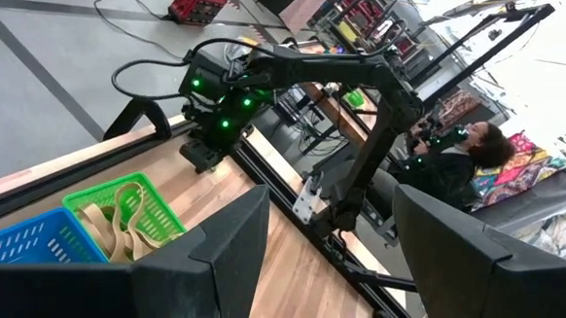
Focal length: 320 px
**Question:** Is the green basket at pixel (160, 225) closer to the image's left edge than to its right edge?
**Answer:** yes

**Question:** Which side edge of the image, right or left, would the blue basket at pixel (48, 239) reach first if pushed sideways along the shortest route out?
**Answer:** left

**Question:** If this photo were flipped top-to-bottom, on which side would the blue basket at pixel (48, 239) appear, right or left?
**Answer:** left

